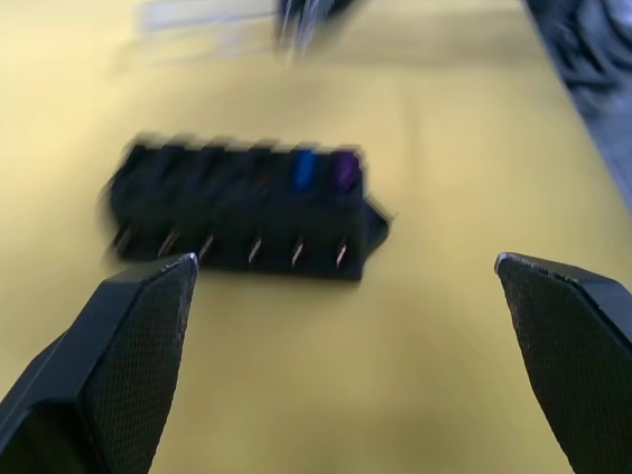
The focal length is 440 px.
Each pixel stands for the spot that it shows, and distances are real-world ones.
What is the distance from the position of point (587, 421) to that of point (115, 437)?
0.074 m

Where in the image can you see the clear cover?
(210,16)

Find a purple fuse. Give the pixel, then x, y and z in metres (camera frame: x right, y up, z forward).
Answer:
(344, 169), at (0.009, 0.023, 0.151)

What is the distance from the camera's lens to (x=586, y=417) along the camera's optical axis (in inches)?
2.84

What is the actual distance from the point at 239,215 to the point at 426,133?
0.357ft

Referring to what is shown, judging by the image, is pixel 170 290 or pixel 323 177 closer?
pixel 170 290

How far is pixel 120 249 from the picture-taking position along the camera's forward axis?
0.156 meters

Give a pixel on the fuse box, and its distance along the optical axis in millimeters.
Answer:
(243,213), 146 millimeters

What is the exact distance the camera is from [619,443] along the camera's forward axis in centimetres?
6.5

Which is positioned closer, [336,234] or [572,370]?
[572,370]

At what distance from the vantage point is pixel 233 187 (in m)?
0.150

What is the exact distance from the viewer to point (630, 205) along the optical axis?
7.37 inches

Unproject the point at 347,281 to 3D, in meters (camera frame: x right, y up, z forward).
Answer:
(0.011, -0.016, 0.159)

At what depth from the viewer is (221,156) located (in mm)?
159

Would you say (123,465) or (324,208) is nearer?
(123,465)

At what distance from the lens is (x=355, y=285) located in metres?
0.159

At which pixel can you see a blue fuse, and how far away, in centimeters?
[303, 169], 15.3 centimeters

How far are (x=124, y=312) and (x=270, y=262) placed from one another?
90mm

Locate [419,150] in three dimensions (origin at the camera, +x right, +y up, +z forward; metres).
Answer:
(0.047, 0.040, 0.202)

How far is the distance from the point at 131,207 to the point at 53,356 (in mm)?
96

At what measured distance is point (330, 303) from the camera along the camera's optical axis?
155 millimetres
